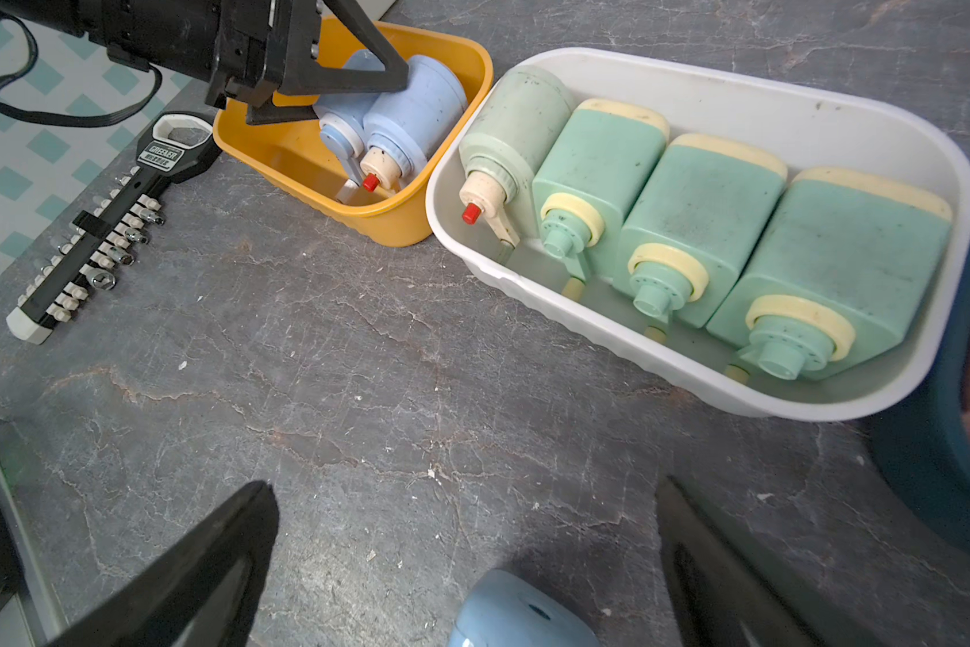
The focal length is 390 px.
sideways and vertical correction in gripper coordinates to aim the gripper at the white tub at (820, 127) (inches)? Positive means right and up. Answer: [7.7, 2.7]
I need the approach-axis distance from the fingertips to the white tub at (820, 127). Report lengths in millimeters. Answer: 166
